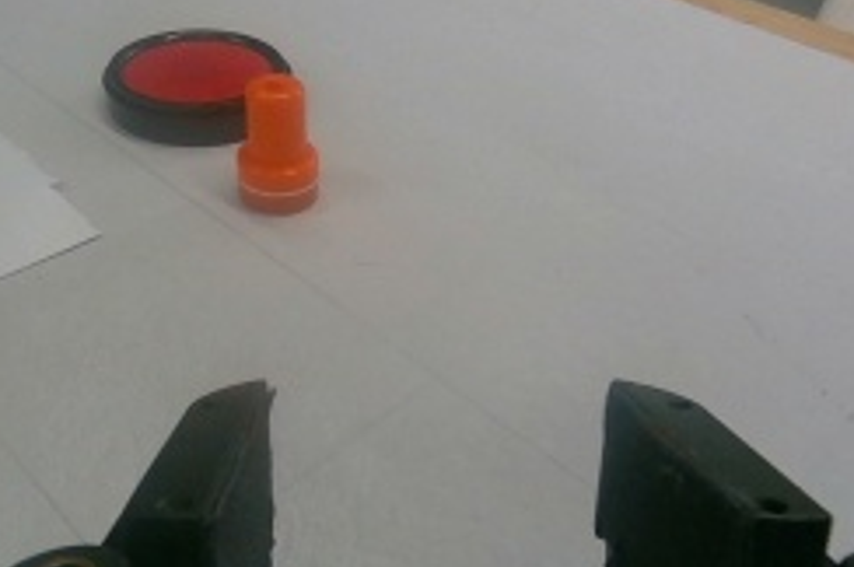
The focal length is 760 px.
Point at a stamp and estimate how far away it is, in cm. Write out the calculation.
Pixel: (274, 145)
Edges: (280, 75), (280, 211)
Apparent span = 211 - 75 = 136 px
Actual span: about 4.0 cm
Distance = focal length * actual span / apparent span = 760 * 4.0 / 136 = 22.4 cm
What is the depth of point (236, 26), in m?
0.341
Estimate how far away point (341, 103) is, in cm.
29.5
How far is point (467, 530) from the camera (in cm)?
16.6
